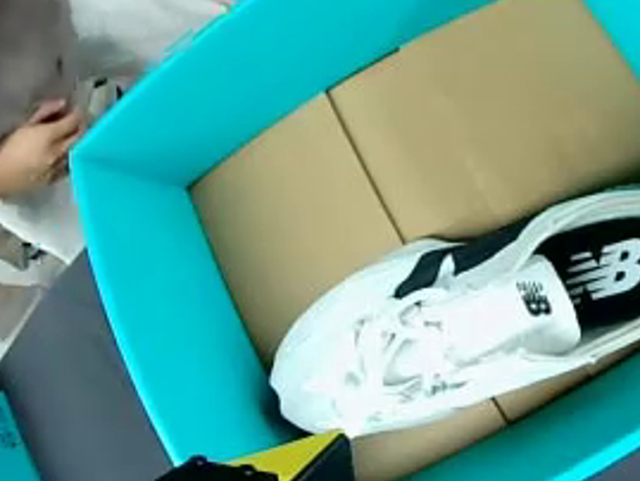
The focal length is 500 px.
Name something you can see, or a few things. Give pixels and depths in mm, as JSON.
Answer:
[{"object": "sneaker", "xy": [510, 303], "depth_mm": 236}]

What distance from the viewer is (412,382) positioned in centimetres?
25.6

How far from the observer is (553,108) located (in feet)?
1.041

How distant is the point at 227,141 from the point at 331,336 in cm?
18.4

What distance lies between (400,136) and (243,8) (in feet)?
0.503

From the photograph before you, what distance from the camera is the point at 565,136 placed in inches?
12.30

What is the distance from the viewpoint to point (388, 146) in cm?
36.0

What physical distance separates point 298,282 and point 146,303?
0.122m

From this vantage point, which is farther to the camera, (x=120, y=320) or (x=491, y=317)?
(x=120, y=320)

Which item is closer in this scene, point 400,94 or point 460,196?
point 460,196

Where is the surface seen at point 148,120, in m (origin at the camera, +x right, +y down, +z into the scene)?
(-0.120, -0.076, 0.316)

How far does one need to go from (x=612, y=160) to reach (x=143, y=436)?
470mm

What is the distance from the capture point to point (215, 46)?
0.930 feet

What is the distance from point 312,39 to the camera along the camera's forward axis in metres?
0.319

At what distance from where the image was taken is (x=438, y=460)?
32.7 cm

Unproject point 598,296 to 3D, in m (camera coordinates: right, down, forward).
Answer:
(0.158, 0.033, 0.253)

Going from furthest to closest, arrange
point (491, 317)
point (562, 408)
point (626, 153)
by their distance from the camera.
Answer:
point (626, 153)
point (562, 408)
point (491, 317)

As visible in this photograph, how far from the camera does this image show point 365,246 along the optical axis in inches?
14.16
